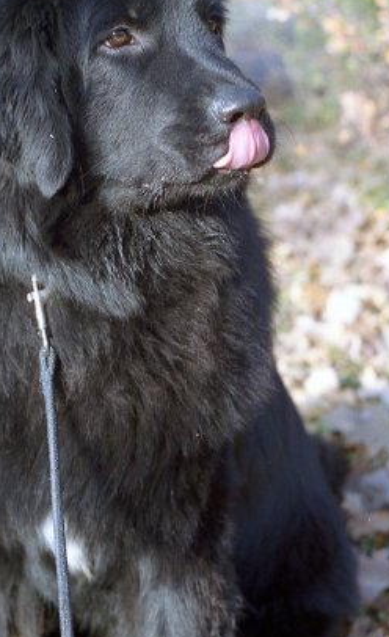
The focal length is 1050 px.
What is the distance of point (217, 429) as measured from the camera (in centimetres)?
252

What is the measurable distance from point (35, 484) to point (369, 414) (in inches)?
82.2

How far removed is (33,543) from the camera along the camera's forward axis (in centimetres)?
258

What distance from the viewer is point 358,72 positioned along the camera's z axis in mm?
6951

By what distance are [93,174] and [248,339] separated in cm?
57

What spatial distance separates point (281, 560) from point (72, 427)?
93 cm

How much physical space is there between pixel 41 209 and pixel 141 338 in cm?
39

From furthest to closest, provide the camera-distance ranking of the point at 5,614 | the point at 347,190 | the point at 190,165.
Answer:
the point at 347,190 > the point at 5,614 > the point at 190,165

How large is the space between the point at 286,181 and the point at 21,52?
181 inches

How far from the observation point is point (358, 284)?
551 centimetres

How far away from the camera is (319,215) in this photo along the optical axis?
637cm

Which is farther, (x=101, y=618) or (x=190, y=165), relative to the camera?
(x=101, y=618)

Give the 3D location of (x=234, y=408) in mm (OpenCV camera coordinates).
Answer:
(97, 219, 2566)

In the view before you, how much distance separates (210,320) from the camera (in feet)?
8.46

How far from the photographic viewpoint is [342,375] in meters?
4.66

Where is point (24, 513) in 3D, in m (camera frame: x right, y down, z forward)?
(-0.41, 0.47, 2.52)

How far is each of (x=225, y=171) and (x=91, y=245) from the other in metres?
0.36

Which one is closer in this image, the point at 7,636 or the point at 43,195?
the point at 43,195

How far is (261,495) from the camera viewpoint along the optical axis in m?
2.95

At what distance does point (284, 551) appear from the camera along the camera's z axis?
3.09 m

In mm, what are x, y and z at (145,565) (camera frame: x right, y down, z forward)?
(-118, 586, 2513)

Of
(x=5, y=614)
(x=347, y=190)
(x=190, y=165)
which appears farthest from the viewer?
(x=347, y=190)

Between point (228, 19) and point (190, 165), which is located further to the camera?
point (228, 19)
